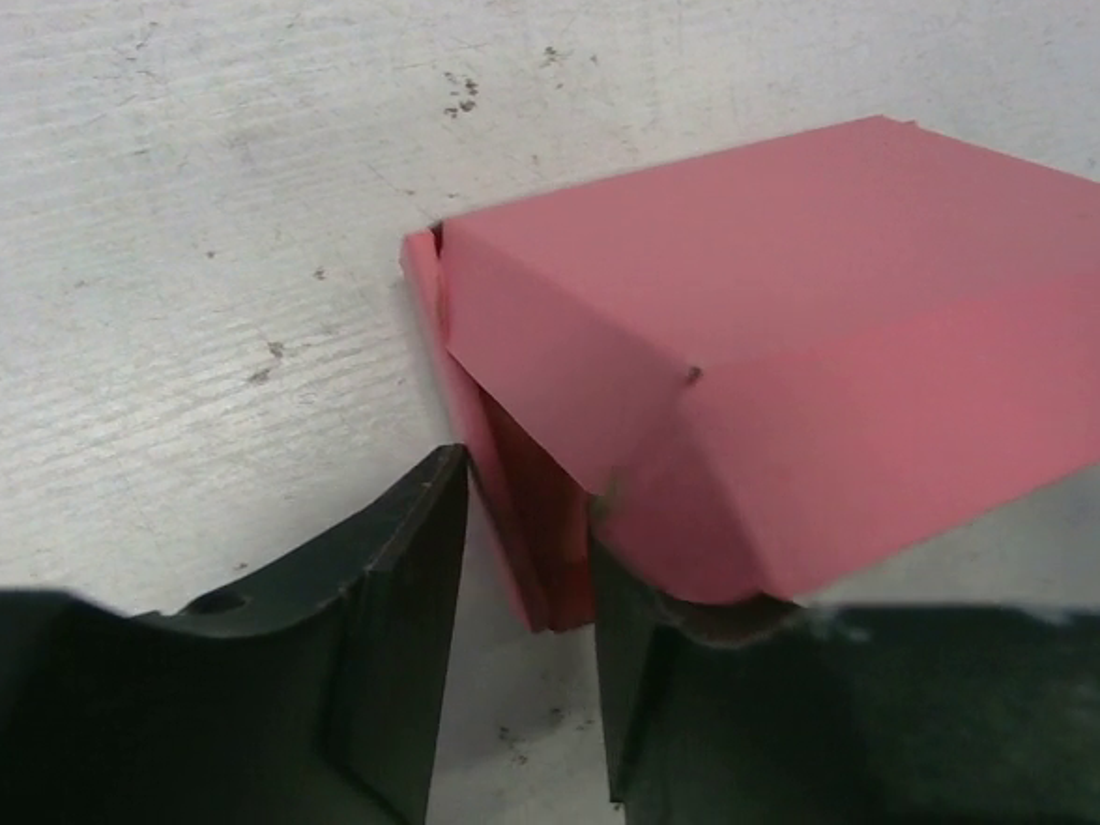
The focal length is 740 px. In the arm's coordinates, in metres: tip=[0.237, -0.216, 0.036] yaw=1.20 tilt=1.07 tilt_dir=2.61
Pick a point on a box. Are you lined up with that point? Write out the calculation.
Box: at (816, 341)
Going straight down, the gripper lands at: (525, 469)
Offset right in the picture ≈ 0.021 m
Offset up in the picture ≈ 0.013 m
Picture right, in the arm's axes = (cos(yaw), sin(yaw)) = (cos(1.20), sin(1.20)) = (0.362, 0.932)
Picture up, in the arm's axes = (-sin(yaw), cos(yaw)) = (-0.932, 0.362)
Move = offset right × picture right + offset up × picture up = 0.021 × (0.362, 0.932) + 0.013 × (-0.932, 0.362) = (-0.005, 0.024) m
New position = tip + move = (0.237, -0.216) + (-0.005, 0.024) = (0.232, -0.192) m
Distance to move = √((-0.005)² + 0.024²) = 0.025 m
Lined up (within 0.02 m)? 0.025 ≥ 0.02, so no
